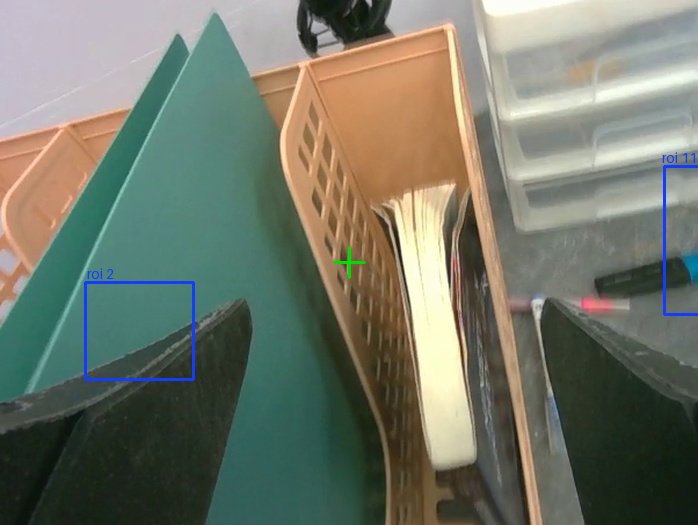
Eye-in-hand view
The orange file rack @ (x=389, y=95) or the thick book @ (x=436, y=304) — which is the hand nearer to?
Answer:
the thick book
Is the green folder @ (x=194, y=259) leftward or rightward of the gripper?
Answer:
left
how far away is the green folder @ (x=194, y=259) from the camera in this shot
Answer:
18.1 cm
